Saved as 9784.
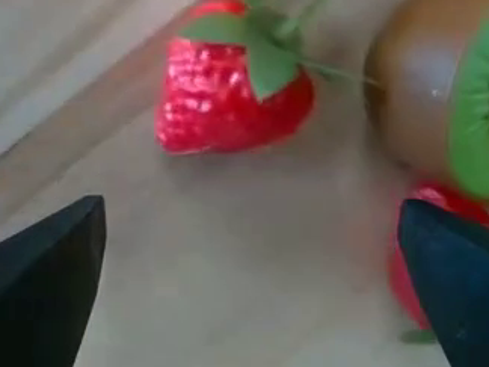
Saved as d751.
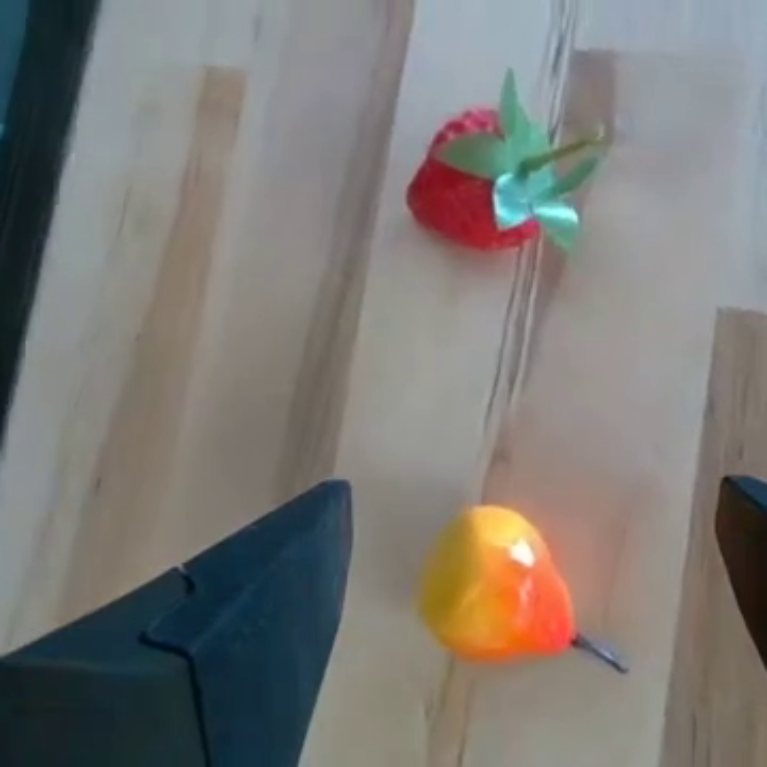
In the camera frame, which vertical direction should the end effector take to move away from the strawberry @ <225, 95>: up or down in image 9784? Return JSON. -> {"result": "down"}
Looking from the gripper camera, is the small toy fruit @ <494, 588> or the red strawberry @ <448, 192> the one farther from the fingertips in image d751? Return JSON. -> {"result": "red strawberry"}
